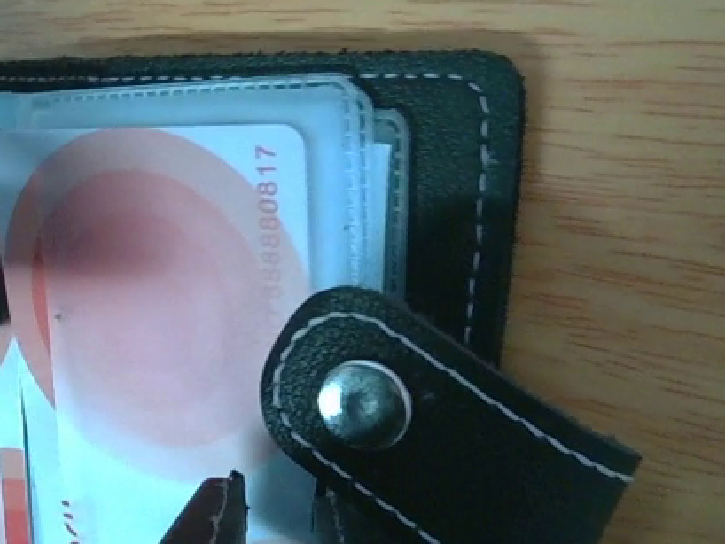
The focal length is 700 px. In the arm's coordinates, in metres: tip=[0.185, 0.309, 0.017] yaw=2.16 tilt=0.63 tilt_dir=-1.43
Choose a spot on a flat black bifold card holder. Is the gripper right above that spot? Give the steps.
Flat black bifold card holder: pixel (440, 116)
Spot straight below the gripper: (285, 512)
Gap right in the image ≈ 0.019 m
Gap up in the image ≈ 0.054 m
Image right, in the arm's axes = (cos(yaw), sin(yaw)) = (cos(2.16), sin(2.16)) = (-0.556, 0.831)
Image up, in the arm's axes = (-sin(yaw), cos(yaw)) = (-0.831, -0.556)
Move = gap right * image right + gap up * image up = 0.019 * (-0.556, 0.831) + 0.054 * (-0.831, -0.556) = (-0.055, -0.014) m
New position = tip + move = (0.185, 0.309) + (-0.055, -0.014) = (0.130, 0.295) m
Length of the move = sqrt((-0.055)^2 + (-0.014)^2) = 0.057 m
Lined up (within 0.02 m)? 0.057 >= 0.02, so no
